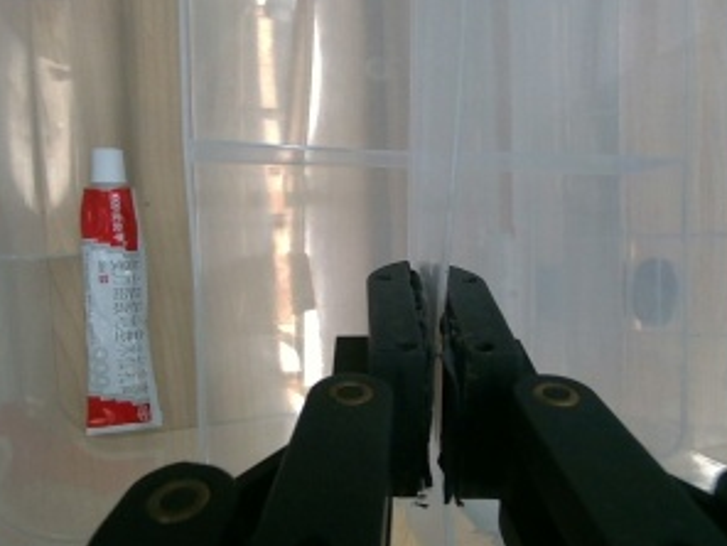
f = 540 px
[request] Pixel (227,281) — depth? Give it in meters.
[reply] 0.277 meters
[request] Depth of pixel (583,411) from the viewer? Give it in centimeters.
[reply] 6.9 centimeters
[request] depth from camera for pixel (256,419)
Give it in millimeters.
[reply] 288 millimeters
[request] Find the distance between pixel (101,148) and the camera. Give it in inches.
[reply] 9.5 inches
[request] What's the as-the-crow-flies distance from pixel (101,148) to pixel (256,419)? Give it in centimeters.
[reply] 15.4 centimeters
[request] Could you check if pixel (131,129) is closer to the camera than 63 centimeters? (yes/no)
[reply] yes
